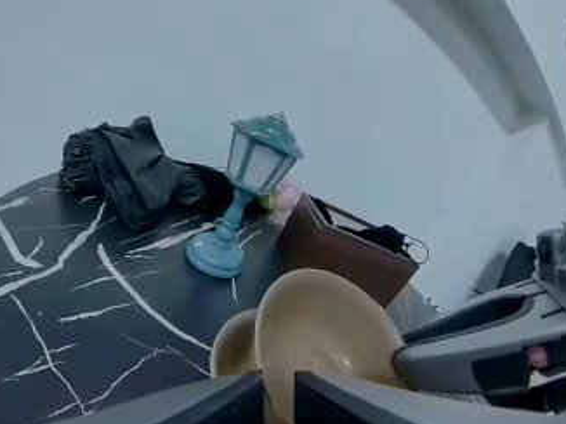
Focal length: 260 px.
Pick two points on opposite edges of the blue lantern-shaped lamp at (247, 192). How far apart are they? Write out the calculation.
Physical size ≈ 18.9 cm
Opposite edges: (216, 275), (277, 114)
Size in pixels = √((277 − 216)² + (275 − 114)²) = 172 px
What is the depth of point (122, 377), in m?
0.16
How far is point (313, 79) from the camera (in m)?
0.55
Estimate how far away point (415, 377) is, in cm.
13.4
